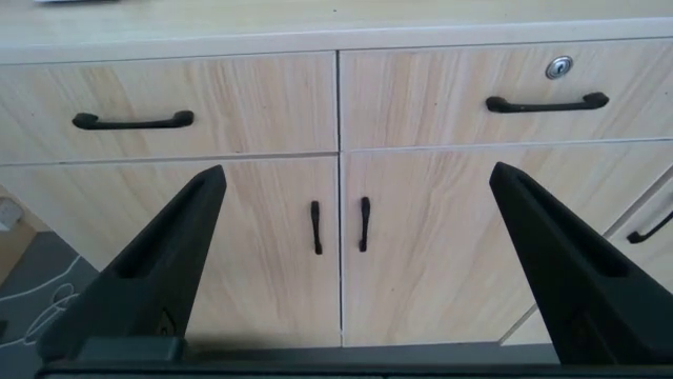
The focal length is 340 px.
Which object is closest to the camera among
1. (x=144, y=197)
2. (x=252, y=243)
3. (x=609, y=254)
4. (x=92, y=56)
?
(x=609, y=254)

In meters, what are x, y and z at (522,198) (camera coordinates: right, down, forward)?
(0.056, 0.002, 0.103)

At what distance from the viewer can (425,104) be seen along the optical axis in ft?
1.36

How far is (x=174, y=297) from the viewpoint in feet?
0.27

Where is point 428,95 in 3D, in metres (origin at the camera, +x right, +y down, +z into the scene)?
(0.109, -0.112, 0.402)

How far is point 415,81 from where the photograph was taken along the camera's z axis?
38.4cm

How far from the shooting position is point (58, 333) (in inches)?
2.43

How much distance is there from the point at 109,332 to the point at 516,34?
40.2 centimetres

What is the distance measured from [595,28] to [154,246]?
0.44 metres

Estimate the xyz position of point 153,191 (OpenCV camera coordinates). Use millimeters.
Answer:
(-268, -1, 510)

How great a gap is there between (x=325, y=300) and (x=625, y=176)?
0.61 metres

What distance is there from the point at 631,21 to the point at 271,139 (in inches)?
15.64

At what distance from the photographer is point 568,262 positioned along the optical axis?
81 millimetres

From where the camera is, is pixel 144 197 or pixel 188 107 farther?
pixel 144 197

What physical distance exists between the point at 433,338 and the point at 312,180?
71.4 centimetres

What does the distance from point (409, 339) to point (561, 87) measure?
0.82 meters

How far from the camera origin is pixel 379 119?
42.5 centimetres

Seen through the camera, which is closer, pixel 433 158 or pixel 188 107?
pixel 188 107

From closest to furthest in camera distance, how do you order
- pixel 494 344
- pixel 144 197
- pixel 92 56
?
pixel 92 56
pixel 144 197
pixel 494 344

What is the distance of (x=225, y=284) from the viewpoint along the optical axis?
0.74 metres

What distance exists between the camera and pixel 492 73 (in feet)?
1.25

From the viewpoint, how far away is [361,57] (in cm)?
35.5
